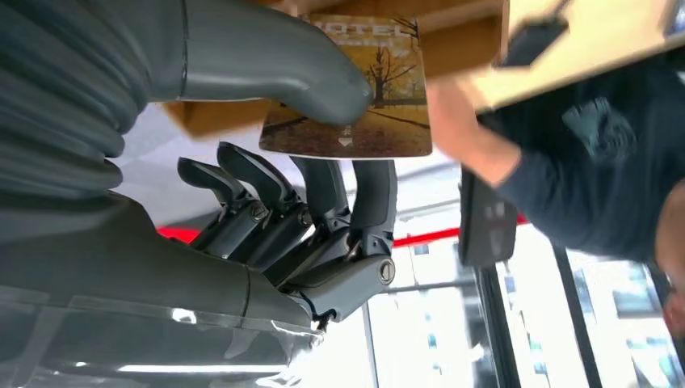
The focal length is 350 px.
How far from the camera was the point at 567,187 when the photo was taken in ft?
1.680

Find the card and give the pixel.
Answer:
(398, 115)
